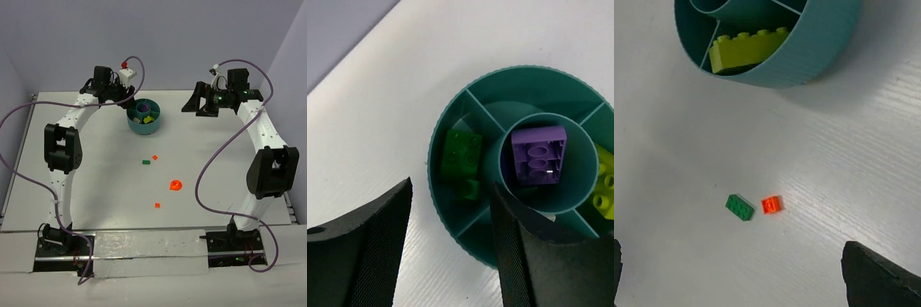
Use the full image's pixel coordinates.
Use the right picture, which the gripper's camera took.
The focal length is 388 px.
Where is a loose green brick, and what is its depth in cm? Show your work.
Location: (739, 206)
Opposite edges: (728, 197), (752, 217)
Size in pixels = √((752 − 728)² + (217 − 197)²) = 31 px
Actual size ≈ 3.6 cm
Distance = focal length × actual size / size in pixels = 388 × 3.6 / 31 = 45.1 cm
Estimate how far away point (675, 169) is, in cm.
50.6
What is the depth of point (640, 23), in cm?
53.6
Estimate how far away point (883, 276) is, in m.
0.104
